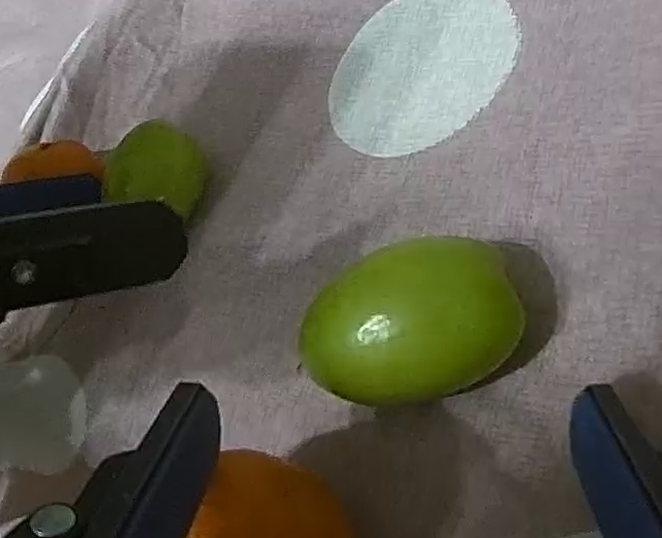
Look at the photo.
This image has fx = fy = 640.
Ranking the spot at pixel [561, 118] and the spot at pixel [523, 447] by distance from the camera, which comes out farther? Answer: spot at pixel [561, 118]
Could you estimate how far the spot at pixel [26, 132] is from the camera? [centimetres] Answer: 24.9
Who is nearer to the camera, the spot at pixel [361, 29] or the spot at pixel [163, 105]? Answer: spot at pixel [361, 29]
